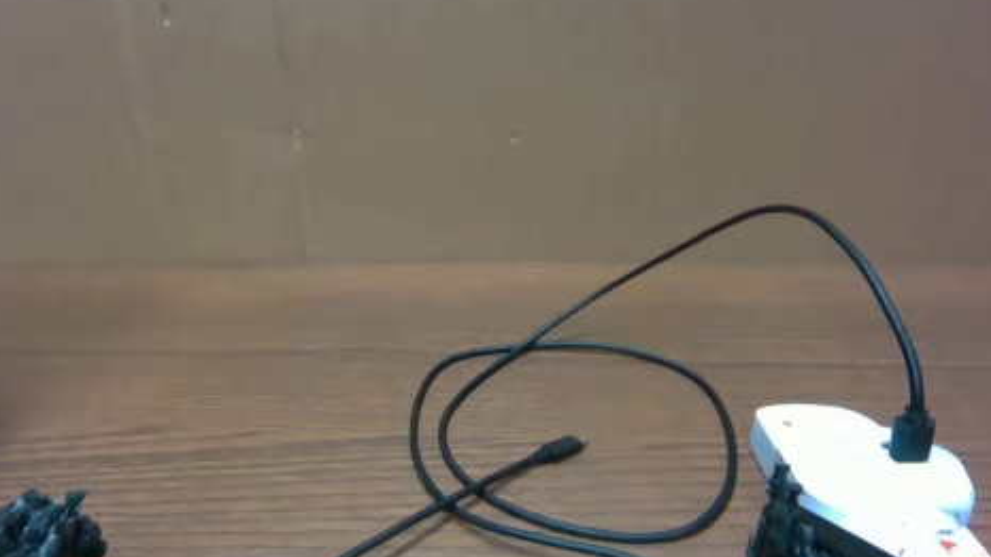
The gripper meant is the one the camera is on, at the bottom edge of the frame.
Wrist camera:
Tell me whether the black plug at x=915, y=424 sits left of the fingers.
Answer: No
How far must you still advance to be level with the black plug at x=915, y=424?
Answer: ~0.160 m
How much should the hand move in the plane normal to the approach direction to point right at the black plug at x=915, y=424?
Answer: Right: 0.202 m, down: 0.099 m
